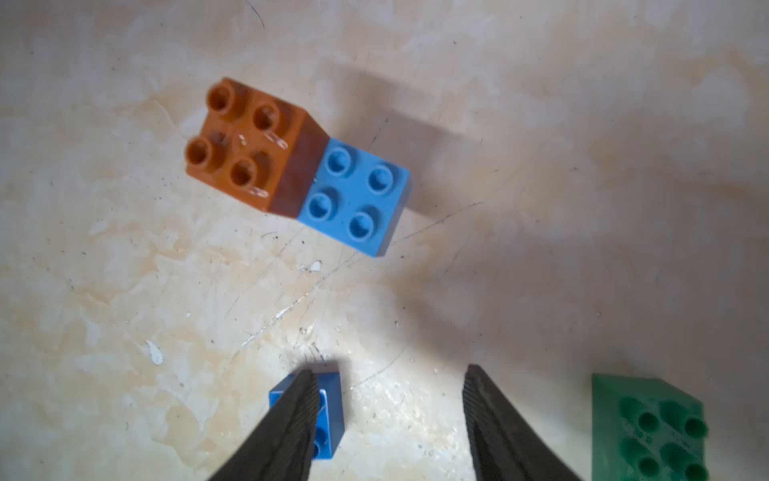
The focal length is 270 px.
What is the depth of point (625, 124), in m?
0.140
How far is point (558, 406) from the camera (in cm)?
13.6
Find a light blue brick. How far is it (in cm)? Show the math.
Pixel: (356, 199)
Opposite edges: (338, 240), (374, 155)
Size in the image = sqrt((374 - 338)^2 + (240 - 155)^2) = 92 px
Physical size: about 3.1 cm
Distance from the camera = focal length * physical size / size in the image = 270 * 3.1 / 92 = 9.1 cm
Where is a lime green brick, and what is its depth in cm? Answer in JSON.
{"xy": [650, 428], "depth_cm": 11.2}
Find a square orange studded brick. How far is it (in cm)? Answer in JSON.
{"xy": [254, 154], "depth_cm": 8.1}
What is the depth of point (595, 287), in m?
0.137
